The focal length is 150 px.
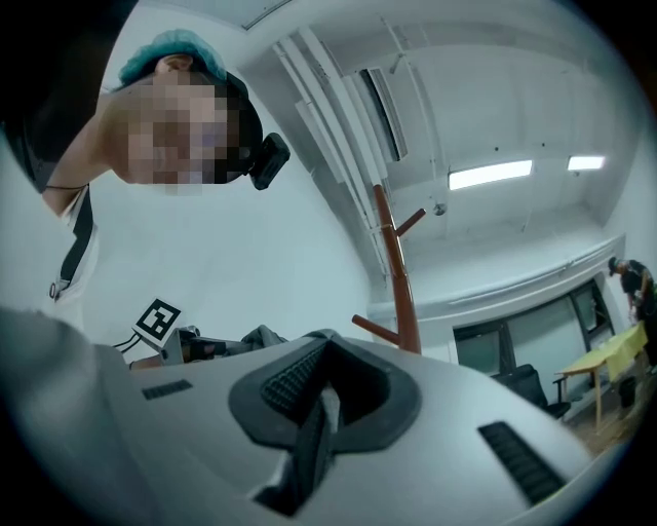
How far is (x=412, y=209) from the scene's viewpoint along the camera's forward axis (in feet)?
6.43

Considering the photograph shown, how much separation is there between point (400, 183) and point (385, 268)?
116.0 centimetres

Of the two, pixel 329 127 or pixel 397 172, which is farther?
pixel 397 172

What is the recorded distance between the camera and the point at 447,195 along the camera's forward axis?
1.70 metres

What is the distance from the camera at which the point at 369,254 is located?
2.41m

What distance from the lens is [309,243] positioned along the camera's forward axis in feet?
3.46

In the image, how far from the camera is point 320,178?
1.47m

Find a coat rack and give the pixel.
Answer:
[395, 284]

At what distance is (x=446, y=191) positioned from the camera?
1.66m

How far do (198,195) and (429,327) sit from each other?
8.058 feet

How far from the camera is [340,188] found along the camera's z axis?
187.7 centimetres

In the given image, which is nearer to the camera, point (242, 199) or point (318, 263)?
point (242, 199)

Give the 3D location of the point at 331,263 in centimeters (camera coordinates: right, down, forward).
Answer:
(0.4, 3.1, 128.5)

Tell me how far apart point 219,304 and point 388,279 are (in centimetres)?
214.7

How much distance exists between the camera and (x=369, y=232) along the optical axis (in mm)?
1745

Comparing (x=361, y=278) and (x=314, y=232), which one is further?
(x=361, y=278)

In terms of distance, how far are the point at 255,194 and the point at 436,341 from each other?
2353mm

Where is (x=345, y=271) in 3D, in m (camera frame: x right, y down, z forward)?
(0.147, 0.119, 1.525)
